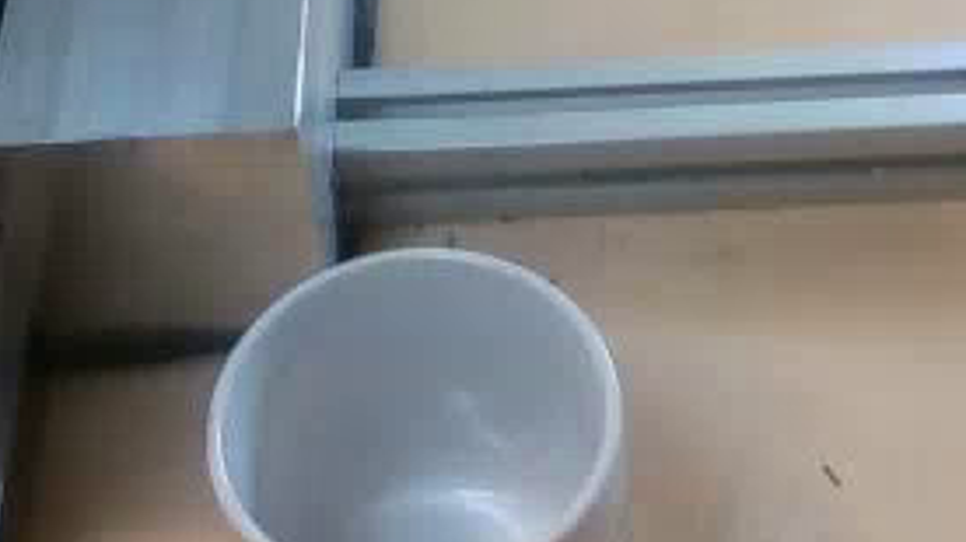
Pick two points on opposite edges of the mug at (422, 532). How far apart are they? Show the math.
True size ≈ 7.6 cm
Edges: (239, 540), (630, 523)
Size in pixels = sqrt((630 - 239)^2 + (540 - 523)^2) = 391 px
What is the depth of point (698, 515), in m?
0.490
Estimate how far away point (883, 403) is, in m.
0.506
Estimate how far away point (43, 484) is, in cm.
51.5
